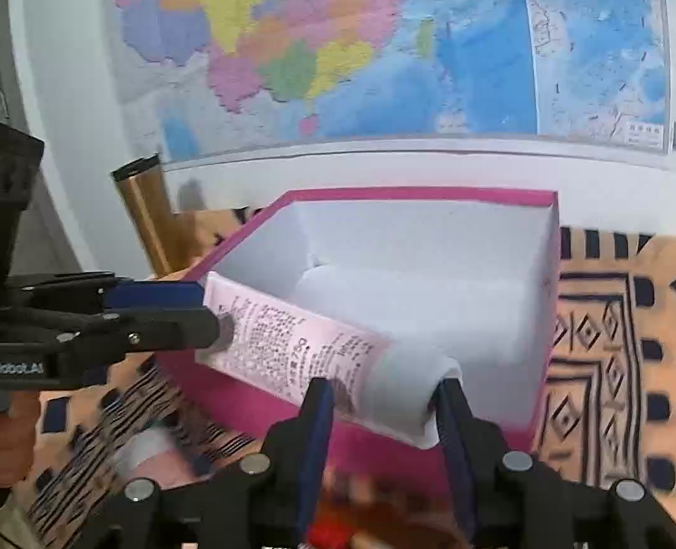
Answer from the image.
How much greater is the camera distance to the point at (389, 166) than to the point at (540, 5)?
about 18.7cm
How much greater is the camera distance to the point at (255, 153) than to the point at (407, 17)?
about 21.8cm
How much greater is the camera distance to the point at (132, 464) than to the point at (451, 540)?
about 4.5cm
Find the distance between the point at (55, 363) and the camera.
about 10.8cm
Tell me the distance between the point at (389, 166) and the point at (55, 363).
about 39.6cm
